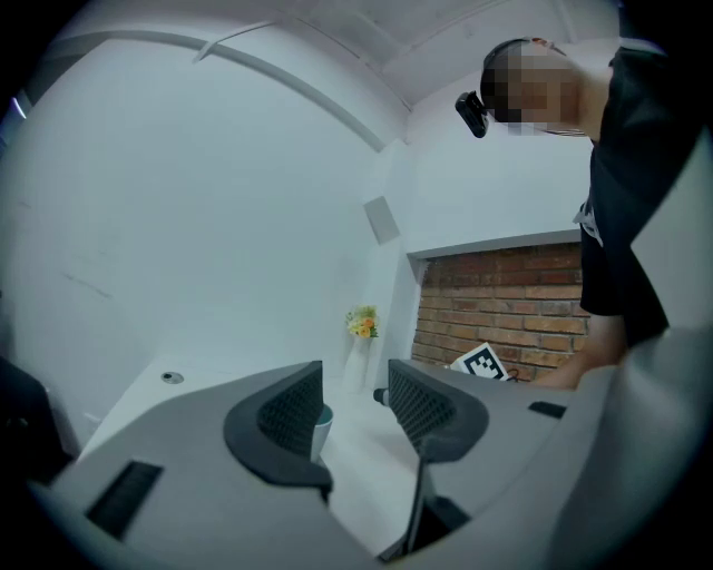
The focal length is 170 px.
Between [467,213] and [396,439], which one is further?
[467,213]

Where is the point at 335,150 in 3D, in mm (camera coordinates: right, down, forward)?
(-105, -698, 737)

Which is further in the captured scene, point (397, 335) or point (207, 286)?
point (397, 335)

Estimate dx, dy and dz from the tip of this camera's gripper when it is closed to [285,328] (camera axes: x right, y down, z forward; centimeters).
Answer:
(-27.6, 11.6, 49.3)

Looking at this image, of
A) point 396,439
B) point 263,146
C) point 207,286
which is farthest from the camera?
point 263,146

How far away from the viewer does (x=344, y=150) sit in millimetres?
770

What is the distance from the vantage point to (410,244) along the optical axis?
782 mm

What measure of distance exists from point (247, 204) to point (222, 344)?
50.4 centimetres

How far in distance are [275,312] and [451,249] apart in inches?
29.50

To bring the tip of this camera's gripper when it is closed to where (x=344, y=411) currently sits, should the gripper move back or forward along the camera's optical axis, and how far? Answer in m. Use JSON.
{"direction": "forward", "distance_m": 0.363}

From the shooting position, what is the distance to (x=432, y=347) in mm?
697

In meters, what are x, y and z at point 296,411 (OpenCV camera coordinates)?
(-0.029, 0.063, 0.069)

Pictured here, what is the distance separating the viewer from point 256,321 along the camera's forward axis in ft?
1.78

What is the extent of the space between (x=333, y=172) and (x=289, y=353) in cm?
84.6

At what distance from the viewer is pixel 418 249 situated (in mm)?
740

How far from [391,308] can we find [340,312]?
22.6cm

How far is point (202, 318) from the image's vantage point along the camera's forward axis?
1.409ft

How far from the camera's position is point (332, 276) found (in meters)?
0.72

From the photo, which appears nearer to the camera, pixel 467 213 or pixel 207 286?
pixel 207 286

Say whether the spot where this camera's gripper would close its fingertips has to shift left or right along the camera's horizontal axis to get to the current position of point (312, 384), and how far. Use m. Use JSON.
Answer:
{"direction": "left", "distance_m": 0.032}

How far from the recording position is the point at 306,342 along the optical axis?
64.7 cm

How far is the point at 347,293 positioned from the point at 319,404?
676mm

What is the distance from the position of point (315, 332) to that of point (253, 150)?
79.1 centimetres

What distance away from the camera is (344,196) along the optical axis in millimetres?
769

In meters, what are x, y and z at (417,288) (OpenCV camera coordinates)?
(0.311, 0.022, 0.827)

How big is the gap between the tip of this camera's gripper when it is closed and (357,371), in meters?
0.57

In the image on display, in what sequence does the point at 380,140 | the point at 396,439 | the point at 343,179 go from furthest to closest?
the point at 380,140 > the point at 343,179 > the point at 396,439
